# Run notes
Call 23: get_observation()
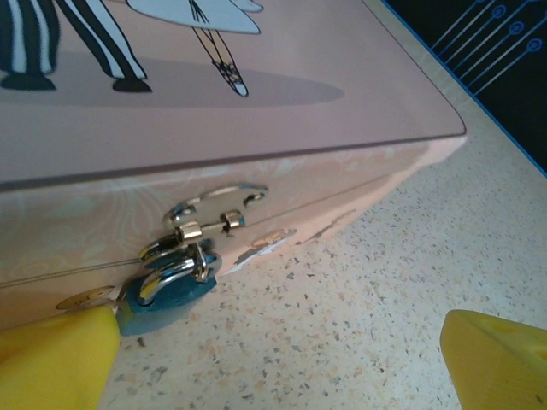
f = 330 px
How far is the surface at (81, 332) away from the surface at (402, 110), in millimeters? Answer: 119 mm
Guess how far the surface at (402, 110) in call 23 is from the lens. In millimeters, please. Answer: 119 mm
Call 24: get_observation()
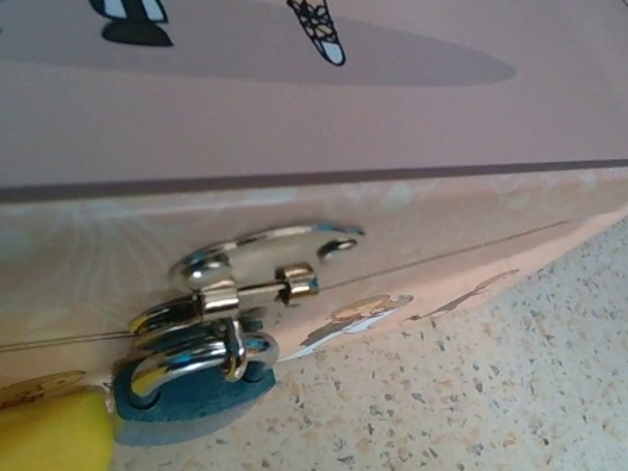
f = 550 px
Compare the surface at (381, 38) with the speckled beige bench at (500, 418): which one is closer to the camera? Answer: the surface at (381, 38)
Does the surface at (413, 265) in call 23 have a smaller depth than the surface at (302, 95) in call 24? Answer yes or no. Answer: no
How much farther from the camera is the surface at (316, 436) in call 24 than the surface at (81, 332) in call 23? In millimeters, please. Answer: 54 mm
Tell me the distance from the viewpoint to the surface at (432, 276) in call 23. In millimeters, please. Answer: 214 mm
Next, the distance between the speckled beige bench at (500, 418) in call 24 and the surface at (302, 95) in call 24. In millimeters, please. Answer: 126 mm
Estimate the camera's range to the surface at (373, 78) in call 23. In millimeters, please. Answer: 125 mm
